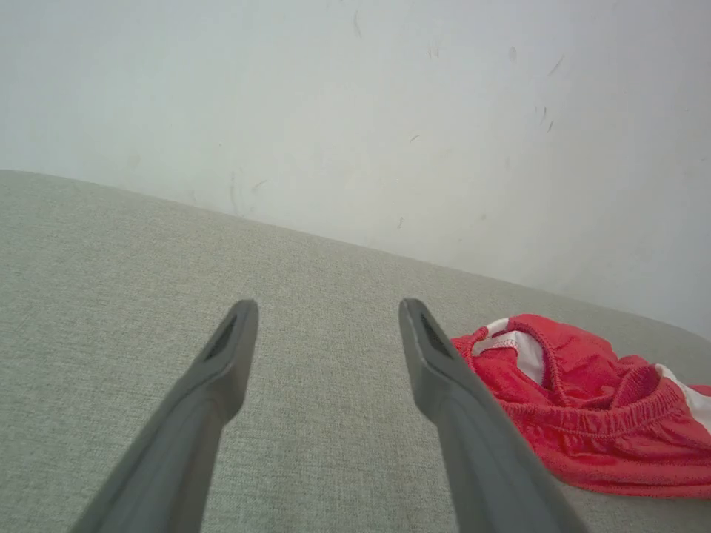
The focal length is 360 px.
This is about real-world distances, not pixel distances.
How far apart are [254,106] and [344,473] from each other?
17.60 inches

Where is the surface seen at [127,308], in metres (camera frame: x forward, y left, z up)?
(0.231, 0.148, -0.028)

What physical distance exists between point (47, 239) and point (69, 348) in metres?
0.128

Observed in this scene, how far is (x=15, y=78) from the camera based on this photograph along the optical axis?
427mm

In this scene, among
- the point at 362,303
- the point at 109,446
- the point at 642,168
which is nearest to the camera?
the point at 109,446

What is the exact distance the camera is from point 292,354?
9.46 inches

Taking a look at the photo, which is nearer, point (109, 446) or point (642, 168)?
point (109, 446)

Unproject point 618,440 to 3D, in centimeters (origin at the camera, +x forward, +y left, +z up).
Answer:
(21.9, -15.6, -10.3)

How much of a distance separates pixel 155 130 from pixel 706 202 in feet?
2.837

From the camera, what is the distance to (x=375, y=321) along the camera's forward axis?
0.983 ft

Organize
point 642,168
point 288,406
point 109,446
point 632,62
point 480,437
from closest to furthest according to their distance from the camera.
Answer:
point 480,437 → point 109,446 → point 288,406 → point 632,62 → point 642,168

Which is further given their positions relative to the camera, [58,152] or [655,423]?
[58,152]

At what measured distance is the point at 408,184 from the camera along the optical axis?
550mm

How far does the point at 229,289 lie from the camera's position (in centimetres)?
27.8

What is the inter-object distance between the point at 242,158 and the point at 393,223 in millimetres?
248

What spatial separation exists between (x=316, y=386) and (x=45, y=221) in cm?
26.8

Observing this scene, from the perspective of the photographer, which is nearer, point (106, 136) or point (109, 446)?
point (109, 446)

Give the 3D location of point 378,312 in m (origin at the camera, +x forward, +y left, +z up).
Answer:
(0.311, -0.019, -0.040)

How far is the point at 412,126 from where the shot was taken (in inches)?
19.85

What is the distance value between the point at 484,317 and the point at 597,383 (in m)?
0.126

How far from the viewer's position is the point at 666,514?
226mm

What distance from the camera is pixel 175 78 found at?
1.469ft

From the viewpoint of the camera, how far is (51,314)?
20.8cm
